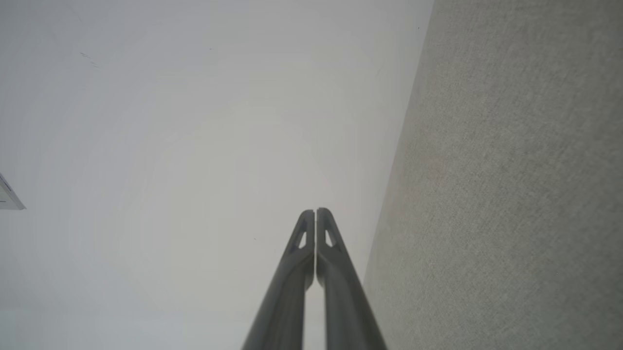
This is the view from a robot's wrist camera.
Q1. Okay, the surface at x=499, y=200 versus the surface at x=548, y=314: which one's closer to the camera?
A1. the surface at x=548, y=314

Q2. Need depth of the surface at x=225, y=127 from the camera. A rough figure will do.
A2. 20 in

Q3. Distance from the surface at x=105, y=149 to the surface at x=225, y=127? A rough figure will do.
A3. 10 in

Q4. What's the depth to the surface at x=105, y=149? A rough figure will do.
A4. 20 in

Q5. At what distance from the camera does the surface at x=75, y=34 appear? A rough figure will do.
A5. 16 in

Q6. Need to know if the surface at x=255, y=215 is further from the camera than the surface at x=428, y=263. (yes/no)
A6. yes

